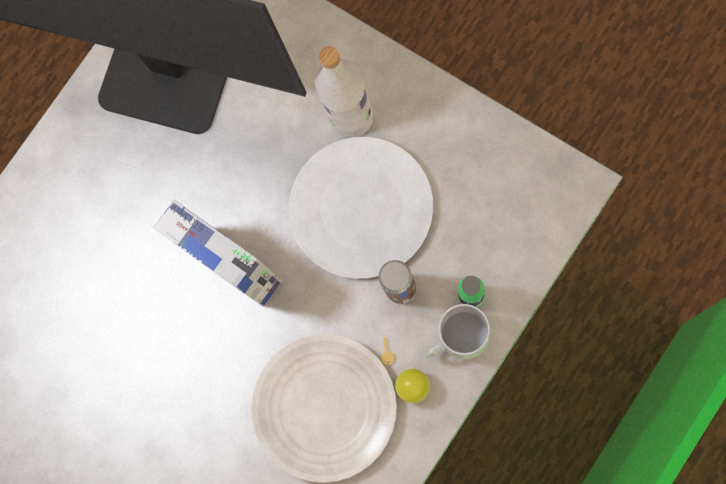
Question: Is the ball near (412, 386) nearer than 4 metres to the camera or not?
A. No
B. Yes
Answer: B.

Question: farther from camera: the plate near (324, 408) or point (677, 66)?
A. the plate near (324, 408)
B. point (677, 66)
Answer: B.

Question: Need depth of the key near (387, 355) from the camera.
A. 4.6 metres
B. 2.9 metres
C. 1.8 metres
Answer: C.

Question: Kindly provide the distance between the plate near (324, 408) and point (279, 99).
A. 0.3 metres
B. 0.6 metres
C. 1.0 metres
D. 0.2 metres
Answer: B.

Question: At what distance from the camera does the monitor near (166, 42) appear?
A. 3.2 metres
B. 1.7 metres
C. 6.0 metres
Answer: B.

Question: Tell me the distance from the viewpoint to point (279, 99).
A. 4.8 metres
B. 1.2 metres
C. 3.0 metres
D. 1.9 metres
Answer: D.

